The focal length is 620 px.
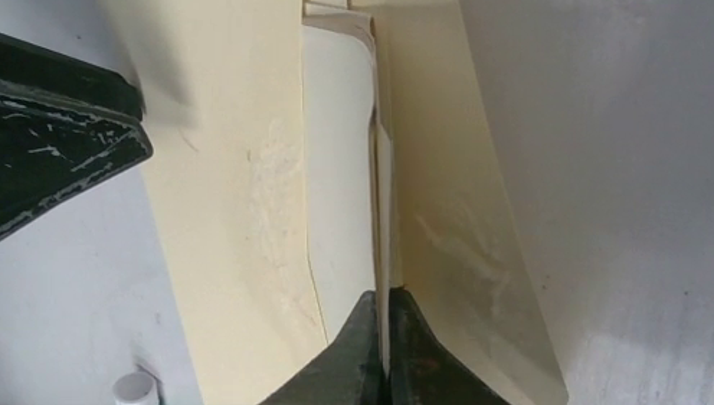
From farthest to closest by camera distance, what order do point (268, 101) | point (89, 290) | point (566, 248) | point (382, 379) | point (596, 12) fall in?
point (89, 290)
point (268, 101)
point (566, 248)
point (596, 12)
point (382, 379)

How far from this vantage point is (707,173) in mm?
112

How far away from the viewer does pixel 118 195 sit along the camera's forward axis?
250 millimetres

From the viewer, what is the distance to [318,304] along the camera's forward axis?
0.196 m

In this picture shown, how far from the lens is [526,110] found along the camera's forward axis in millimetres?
130

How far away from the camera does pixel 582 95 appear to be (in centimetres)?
12.1

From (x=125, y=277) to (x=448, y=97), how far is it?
0.190 m

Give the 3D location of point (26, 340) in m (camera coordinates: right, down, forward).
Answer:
(-0.208, 0.088, 0.398)

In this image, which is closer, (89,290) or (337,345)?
(337,345)

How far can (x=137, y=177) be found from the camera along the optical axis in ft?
0.773

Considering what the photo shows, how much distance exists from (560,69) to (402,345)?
2.47 inches

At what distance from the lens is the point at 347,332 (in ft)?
0.367

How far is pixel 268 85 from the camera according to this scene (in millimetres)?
173

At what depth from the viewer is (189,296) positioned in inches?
9.71

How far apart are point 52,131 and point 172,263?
86mm

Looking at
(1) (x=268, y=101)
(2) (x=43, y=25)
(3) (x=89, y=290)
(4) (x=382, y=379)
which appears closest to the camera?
(4) (x=382, y=379)

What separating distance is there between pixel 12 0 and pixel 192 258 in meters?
0.117

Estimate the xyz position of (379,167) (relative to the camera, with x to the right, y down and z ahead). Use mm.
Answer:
(6, -8, 153)

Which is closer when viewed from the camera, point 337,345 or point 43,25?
point 337,345

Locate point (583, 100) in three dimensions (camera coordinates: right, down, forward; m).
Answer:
(0.045, -0.020, 0.121)

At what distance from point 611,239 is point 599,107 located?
0.029m

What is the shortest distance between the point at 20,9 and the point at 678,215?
234 millimetres

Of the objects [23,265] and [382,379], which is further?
[23,265]
